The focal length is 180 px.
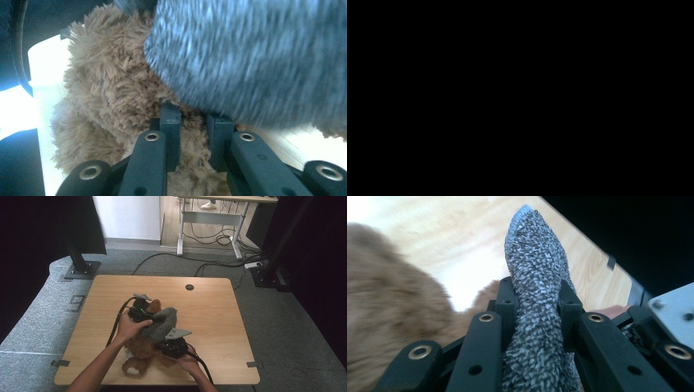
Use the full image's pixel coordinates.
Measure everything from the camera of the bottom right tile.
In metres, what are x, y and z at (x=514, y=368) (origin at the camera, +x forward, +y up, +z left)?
(0.073, -0.031, 0.002)

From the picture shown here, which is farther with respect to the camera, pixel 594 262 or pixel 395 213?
pixel 594 262

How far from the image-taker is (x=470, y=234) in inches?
12.37

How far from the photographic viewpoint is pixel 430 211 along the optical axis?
0.991 ft

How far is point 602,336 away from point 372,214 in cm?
33.9

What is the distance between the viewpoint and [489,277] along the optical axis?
0.951 ft

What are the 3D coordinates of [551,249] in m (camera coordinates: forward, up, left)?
(0.104, 0.026, -0.018)

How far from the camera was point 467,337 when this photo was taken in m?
0.064

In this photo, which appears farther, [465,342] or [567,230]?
[567,230]

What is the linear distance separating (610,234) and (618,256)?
0.067 metres

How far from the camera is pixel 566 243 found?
0.424 meters

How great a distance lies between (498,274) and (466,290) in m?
0.065

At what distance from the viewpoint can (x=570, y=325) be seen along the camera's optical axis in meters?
0.084

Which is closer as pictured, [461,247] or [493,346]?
[493,346]

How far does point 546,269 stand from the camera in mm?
95

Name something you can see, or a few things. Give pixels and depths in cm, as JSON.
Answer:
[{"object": "grey knitted garment", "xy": [535, 297], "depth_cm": 8.6}]

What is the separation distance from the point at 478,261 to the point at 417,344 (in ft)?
0.807

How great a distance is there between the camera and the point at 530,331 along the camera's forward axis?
79 mm
